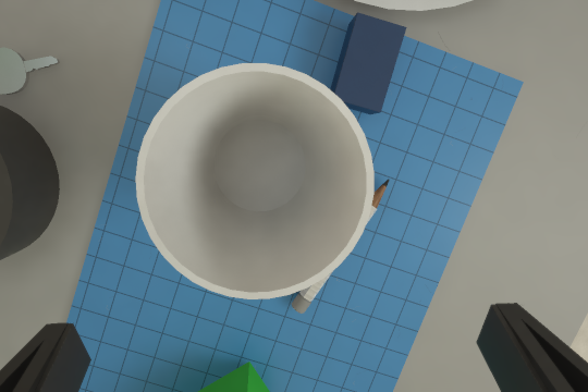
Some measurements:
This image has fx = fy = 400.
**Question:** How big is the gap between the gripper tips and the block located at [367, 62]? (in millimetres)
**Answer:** approx 180 millimetres

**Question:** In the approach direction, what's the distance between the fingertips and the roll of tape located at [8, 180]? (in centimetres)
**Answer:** 12.3 centimetres in the pointing direction.

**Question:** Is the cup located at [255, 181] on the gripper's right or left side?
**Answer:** I'd say left.

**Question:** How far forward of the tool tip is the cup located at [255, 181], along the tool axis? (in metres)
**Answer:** The cup located at [255, 181] is 0.159 metres ahead.

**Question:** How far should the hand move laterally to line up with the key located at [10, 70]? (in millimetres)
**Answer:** 158 millimetres to the left, more or less.

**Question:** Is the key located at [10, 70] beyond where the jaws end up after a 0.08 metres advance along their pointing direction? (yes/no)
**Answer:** Yes

